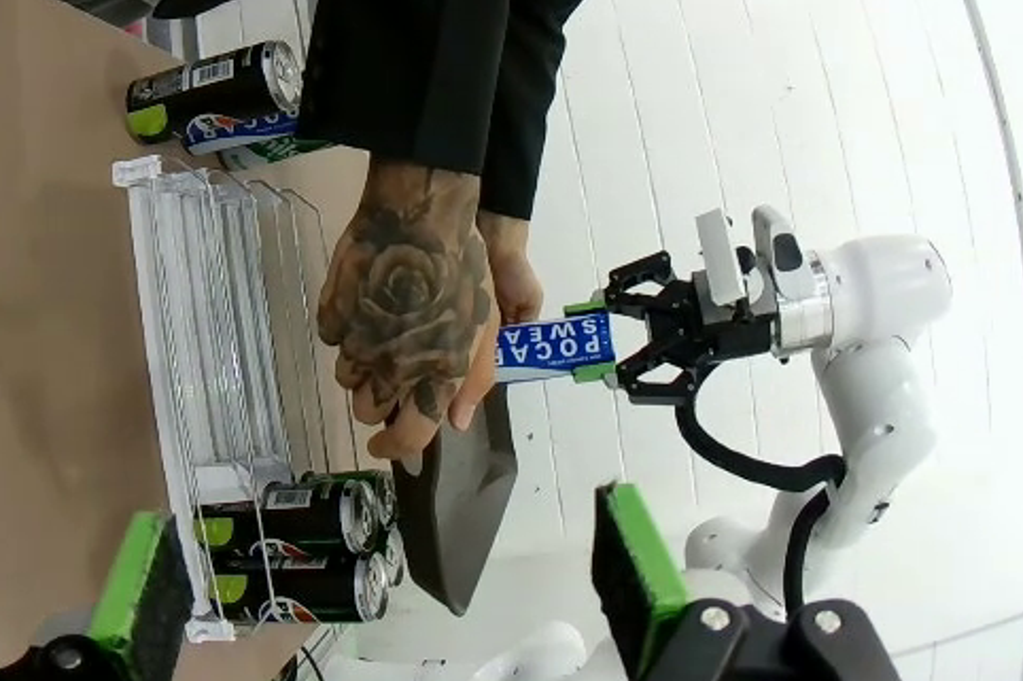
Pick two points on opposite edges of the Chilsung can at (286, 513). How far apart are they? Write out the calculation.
Real span: about 5.5 cm
Endpoints: (286, 484), (288, 557)
Span in the image = sqrt((288 - 286)^2 + (557 - 484)^2) = 73 px
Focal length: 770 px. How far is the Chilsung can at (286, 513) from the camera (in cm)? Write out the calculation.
Depth = focal length * real span / span in the image = 770 * 5.5 / 73 = 58.0 cm
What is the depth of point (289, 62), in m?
0.571
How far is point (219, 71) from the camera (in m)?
0.549
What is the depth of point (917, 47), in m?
1.863
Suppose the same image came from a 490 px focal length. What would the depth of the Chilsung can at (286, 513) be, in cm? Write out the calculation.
Depth = focal length * real span / span in the image = 490 * 5.5 / 73 = 36.9 cm
